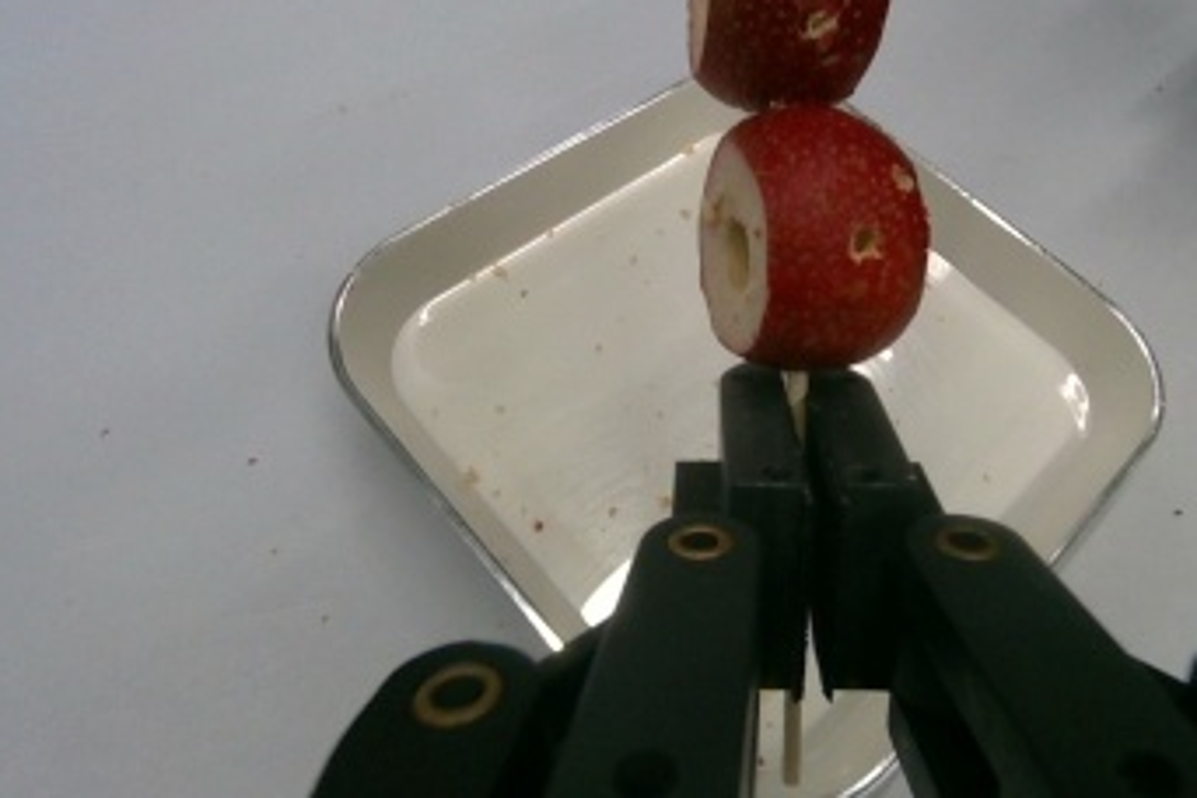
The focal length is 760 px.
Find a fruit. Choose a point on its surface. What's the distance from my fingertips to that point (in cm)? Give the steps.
Where the fingertips would meet: at (776, 428), depth ≈ 11.4 cm
Fruit: at (817, 239), depth ≈ 8.0 cm
Ahead = object depth - fingertip depth = 8.0 - 11.4 = -3.4 cm
Right of the fingertips ≈ 0.2 cm
Down from the fingertips ≈ -2.2 cm
Distance = √(ahead² + right² + down²) = √((-3.4)² + 0.2² + (-2.2)²) = 4.1 cm
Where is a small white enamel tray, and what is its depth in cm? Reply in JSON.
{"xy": [533, 362], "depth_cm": 18.0}
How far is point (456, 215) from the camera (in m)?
0.18
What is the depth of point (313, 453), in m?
0.17
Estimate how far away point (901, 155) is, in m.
0.09
